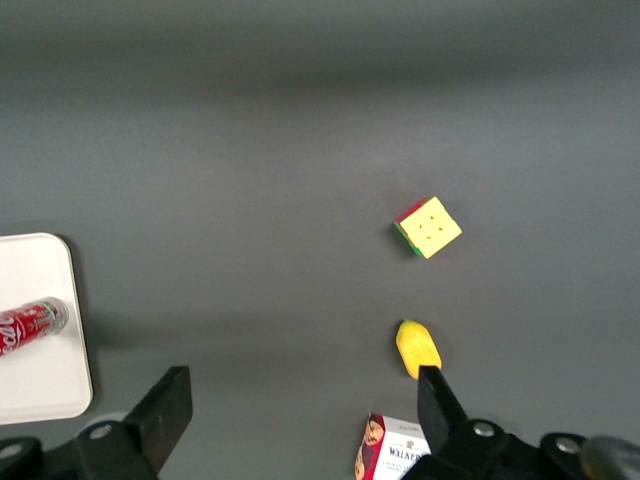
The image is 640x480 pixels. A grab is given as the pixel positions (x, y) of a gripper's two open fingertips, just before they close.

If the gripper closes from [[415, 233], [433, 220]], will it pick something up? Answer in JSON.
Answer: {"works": false, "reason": "too_narrow"}

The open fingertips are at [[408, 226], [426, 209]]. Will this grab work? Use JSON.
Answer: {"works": false, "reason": "too_narrow"}

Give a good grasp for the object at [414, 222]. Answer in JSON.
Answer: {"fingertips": [[400, 244], [448, 208]]}

